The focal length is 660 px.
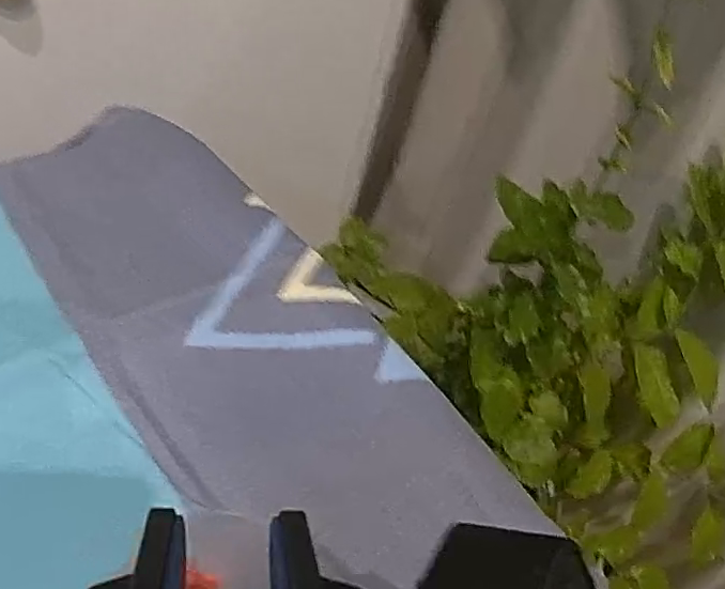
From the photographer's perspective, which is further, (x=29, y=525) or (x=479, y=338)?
(x=479, y=338)

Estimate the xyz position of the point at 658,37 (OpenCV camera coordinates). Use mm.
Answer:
(236, -200, 448)

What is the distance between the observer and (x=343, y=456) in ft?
1.017

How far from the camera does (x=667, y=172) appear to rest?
64.2 centimetres

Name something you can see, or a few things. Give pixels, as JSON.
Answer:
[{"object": "green plant", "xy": [585, 331]}]

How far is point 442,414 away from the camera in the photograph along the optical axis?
34.7 cm

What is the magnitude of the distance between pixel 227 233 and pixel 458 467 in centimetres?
20.3

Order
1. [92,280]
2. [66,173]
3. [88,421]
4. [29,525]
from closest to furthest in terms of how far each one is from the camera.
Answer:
[29,525], [88,421], [92,280], [66,173]

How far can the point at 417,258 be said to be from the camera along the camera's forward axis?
1044 mm

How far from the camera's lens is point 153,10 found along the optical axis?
1.913 feet

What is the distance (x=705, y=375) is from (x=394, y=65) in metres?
0.541

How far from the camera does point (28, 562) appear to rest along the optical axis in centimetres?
22.6

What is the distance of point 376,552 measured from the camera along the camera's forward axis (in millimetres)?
278

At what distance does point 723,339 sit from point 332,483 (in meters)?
0.514

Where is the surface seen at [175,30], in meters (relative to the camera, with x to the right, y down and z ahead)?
(-0.179, -0.275, 0.615)

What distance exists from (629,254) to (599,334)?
0.138m

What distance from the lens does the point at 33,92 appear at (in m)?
0.558

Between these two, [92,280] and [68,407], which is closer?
[68,407]
